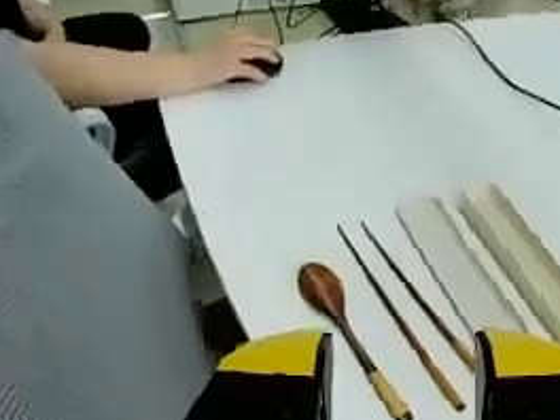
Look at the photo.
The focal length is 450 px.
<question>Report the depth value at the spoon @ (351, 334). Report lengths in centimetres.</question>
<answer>Its depth is about 40.6 cm.</answer>
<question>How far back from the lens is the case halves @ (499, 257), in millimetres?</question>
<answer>453 mm.</answer>
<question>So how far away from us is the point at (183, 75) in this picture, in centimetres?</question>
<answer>Depth: 60.3 cm.</answer>
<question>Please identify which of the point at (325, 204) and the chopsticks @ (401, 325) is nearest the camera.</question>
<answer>The chopsticks @ (401, 325) is nearer the lens.</answer>
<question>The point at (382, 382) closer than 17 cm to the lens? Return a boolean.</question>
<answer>False</answer>
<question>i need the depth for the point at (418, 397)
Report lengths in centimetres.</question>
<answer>I'd say 36.6 cm.</answer>
